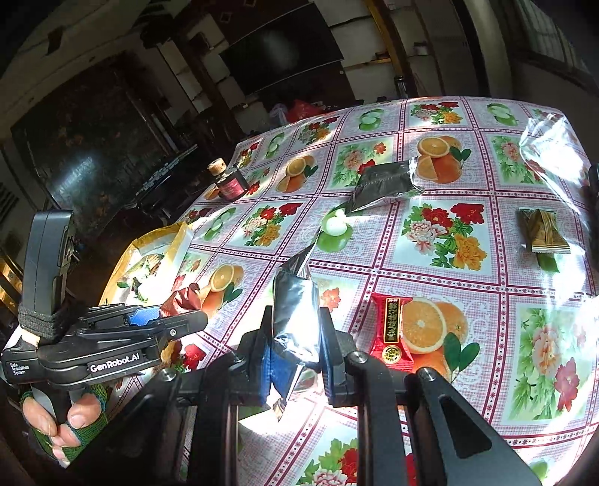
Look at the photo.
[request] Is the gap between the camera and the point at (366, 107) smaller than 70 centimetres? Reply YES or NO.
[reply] YES
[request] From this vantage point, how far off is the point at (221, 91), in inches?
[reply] Close to 89.7 inches.
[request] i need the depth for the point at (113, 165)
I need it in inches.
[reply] It's roughly 84.6 inches from the lens.
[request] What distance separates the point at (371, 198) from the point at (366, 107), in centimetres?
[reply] Just about 28.0 centimetres.
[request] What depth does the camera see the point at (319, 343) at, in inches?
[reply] 3.8 inches from the camera.
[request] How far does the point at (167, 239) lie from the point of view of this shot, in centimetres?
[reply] It's about 43.9 centimetres away.
